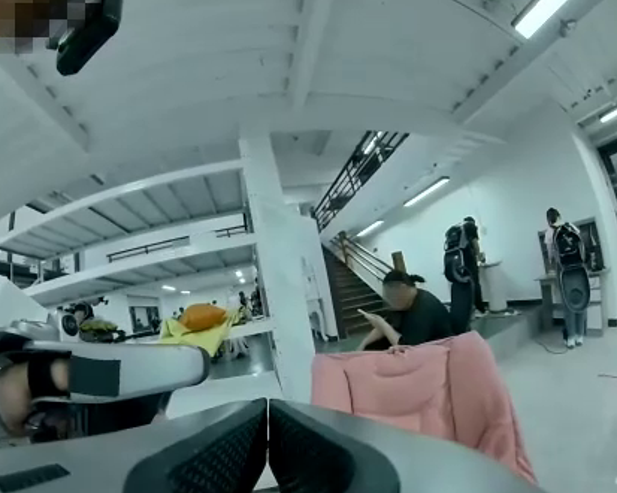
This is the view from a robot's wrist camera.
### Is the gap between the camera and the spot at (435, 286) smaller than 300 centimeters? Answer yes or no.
No

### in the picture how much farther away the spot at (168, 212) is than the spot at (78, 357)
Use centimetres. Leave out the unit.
137.5

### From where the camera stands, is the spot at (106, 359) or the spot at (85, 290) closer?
spot at (106, 359)

